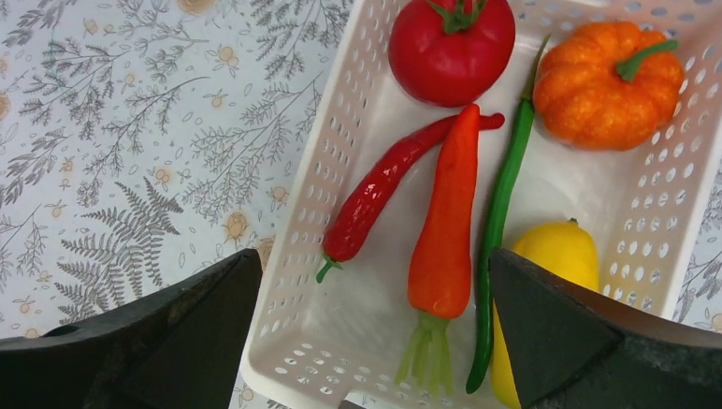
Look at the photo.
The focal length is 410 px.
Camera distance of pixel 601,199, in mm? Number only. 275
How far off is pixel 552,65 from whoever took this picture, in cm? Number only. 25.2
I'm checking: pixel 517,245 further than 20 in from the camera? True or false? false
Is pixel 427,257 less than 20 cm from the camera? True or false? false
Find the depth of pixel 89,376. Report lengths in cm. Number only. 6.3
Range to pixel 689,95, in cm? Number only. 22.4
